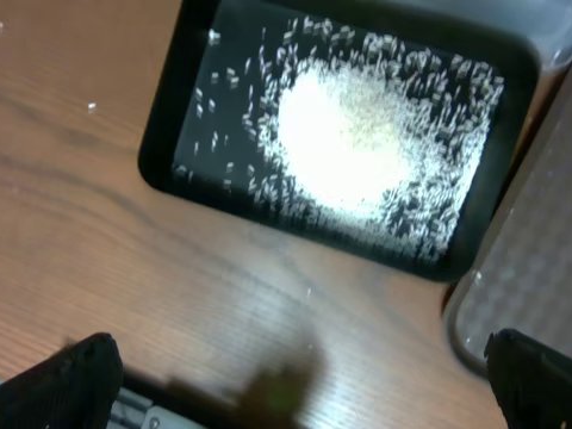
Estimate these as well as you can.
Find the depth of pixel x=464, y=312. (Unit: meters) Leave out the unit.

0.309

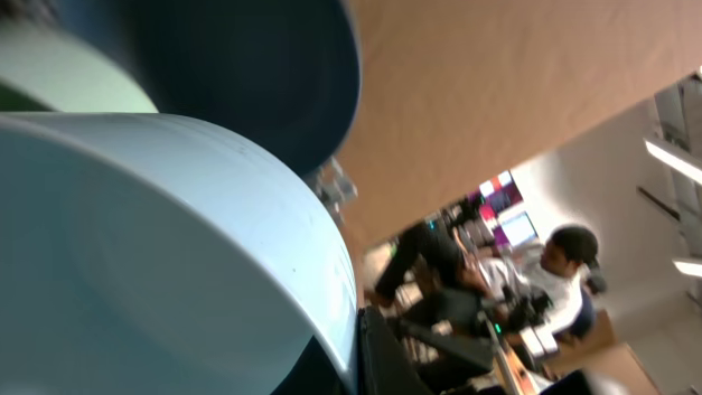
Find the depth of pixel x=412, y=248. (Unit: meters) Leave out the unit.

2.099

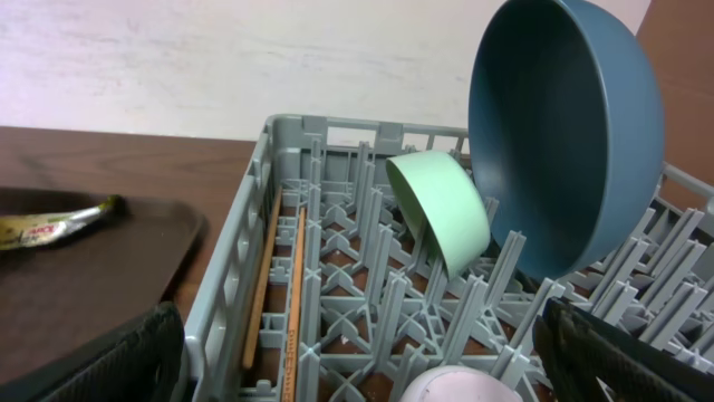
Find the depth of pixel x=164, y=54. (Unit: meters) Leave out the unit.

0.510

